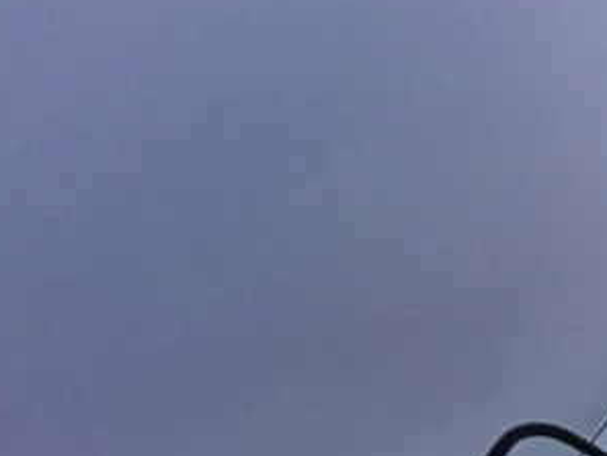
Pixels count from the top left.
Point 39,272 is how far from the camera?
3.8 in from the camera.
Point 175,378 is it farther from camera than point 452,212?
no
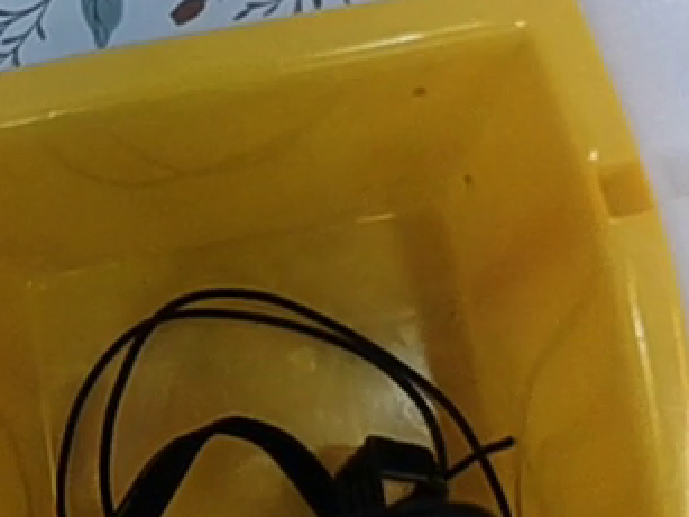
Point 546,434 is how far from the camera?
4.9 in from the camera.
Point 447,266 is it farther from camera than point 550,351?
yes
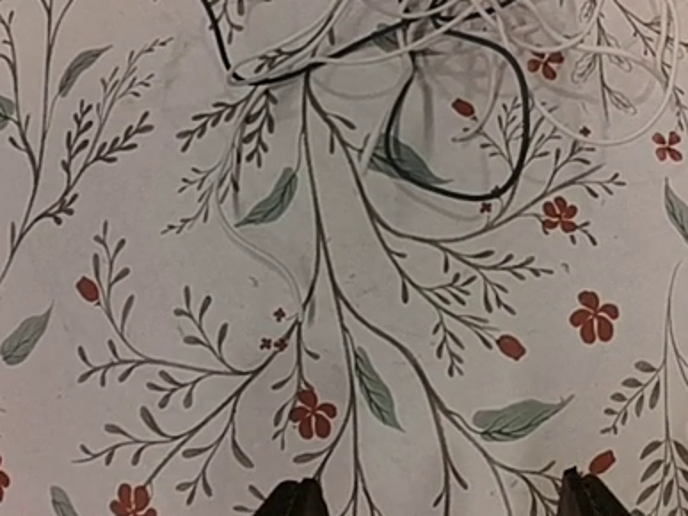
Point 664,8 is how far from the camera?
7.6 in from the camera.
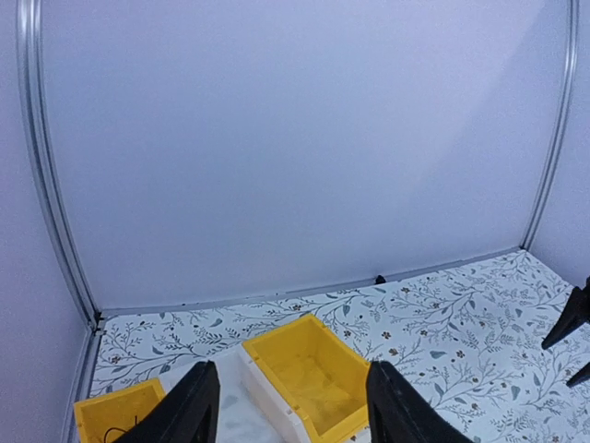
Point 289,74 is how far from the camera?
17.8 in from the camera.
